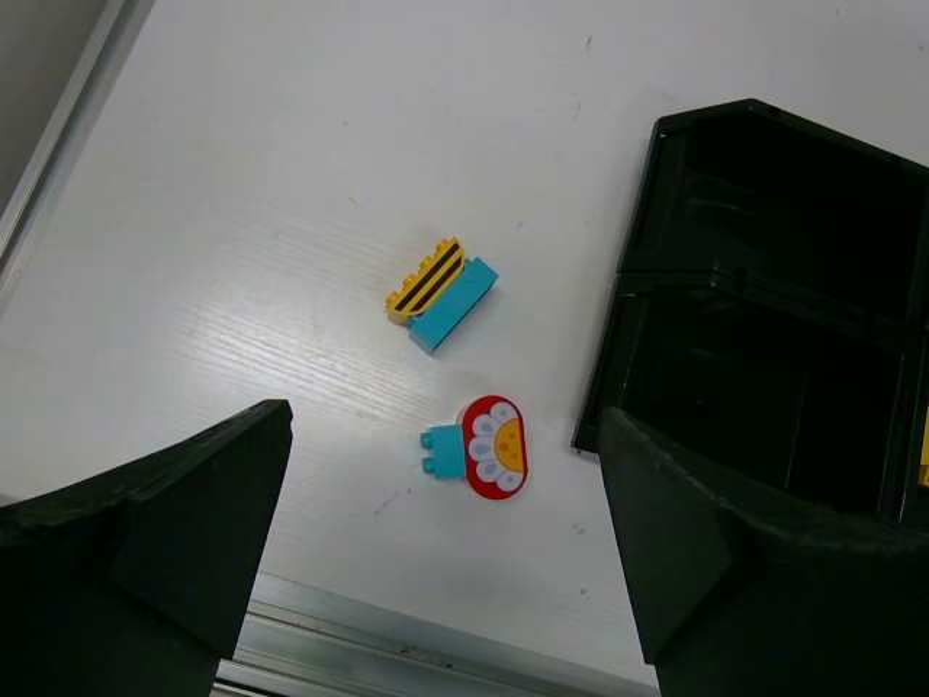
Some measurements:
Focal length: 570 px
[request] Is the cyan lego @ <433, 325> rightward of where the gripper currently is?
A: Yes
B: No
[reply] B
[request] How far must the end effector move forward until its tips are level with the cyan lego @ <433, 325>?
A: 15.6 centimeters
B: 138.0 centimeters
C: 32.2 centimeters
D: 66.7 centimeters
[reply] A
